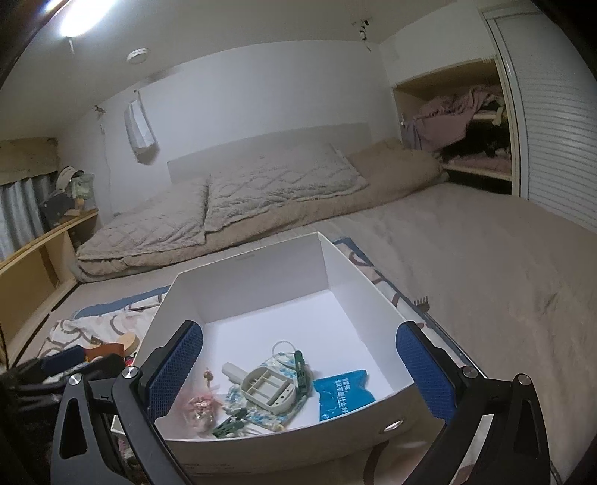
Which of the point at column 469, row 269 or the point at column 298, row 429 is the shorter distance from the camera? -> the point at column 298, row 429
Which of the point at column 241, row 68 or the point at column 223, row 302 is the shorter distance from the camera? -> the point at column 223, row 302
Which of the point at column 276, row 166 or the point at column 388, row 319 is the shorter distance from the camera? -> the point at column 388, row 319
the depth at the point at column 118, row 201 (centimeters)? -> around 101.0 centimetres
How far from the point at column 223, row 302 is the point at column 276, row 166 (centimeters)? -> around 71.7 centimetres
